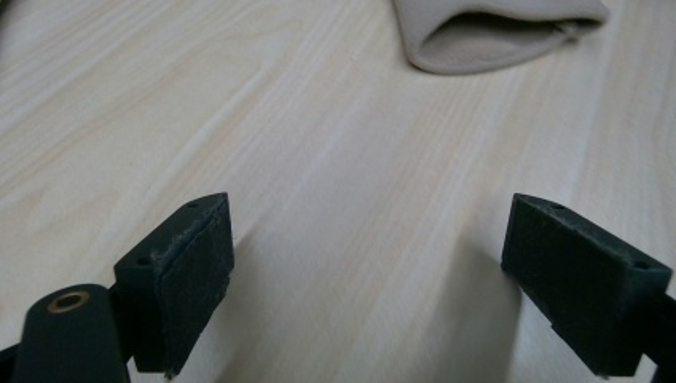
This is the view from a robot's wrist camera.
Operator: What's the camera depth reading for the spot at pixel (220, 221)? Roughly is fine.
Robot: From the look of it, the spot at pixel (220, 221) is 3 inches from the camera.
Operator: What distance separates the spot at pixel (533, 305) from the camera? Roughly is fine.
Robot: Looking through the camera, the spot at pixel (533, 305) is about 4 inches away.
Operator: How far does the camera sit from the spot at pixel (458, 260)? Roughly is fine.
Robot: The depth of the spot at pixel (458, 260) is 4 inches.
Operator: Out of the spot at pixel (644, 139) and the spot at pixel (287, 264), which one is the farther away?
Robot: Of the spot at pixel (644, 139) and the spot at pixel (287, 264), the one with the larger depth is the spot at pixel (644, 139).
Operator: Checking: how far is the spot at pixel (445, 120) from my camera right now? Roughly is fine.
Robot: The range from the camera to the spot at pixel (445, 120) is 5 inches.
